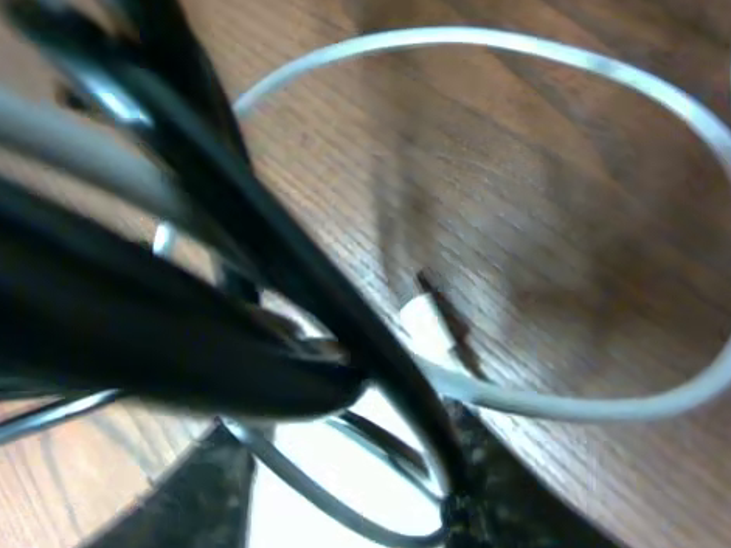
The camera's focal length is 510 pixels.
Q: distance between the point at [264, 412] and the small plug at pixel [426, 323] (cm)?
9.3
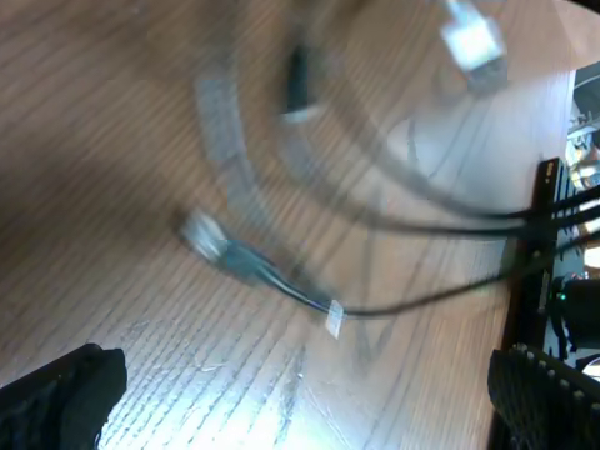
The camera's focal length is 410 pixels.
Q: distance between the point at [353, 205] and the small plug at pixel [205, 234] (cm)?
10.3
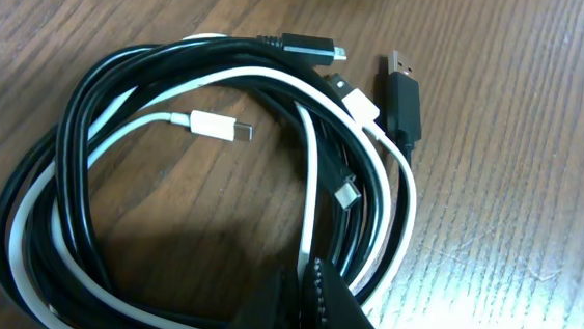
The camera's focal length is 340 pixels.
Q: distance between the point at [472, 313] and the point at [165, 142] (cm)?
13.6
